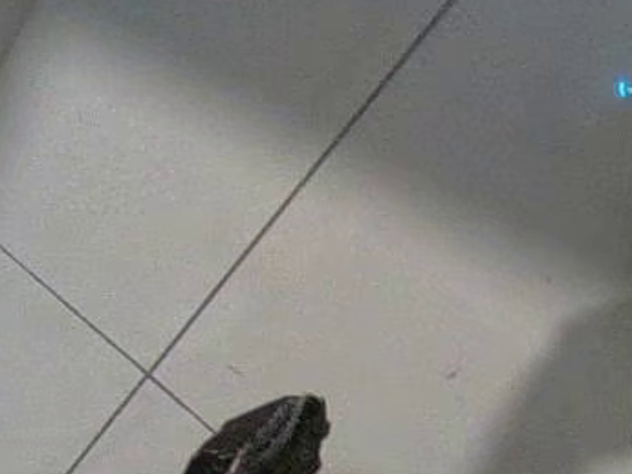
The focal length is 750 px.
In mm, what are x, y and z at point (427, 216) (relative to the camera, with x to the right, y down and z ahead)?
(93, -17, 619)

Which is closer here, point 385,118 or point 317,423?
point 317,423

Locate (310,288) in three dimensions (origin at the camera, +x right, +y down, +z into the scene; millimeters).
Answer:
(-4, 45, 659)

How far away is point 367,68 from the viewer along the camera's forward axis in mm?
617

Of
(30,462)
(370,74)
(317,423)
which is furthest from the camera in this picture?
(30,462)

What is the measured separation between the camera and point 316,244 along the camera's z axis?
0.65 m

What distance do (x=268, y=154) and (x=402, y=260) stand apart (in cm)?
14.5

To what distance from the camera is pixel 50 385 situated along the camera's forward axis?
741 millimetres

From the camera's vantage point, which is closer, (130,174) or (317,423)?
(317,423)

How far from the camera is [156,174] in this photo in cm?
68.6

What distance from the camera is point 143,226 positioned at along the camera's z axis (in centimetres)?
69.9

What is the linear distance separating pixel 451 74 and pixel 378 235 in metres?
0.14

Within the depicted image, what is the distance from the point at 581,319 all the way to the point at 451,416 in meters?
0.14

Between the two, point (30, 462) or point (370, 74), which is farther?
point (30, 462)

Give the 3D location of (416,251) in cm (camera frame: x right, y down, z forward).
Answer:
(8.5, 1.3, 62.6)

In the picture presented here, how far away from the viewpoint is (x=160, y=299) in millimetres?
705

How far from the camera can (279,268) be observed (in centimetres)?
66.6

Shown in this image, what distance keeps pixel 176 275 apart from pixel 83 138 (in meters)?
0.14

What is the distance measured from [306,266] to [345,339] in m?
0.07

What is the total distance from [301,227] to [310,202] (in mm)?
24

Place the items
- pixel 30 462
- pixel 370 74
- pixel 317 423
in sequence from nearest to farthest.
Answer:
pixel 317 423 → pixel 370 74 → pixel 30 462

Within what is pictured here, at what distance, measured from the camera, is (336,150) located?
635mm

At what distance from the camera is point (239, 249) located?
675mm
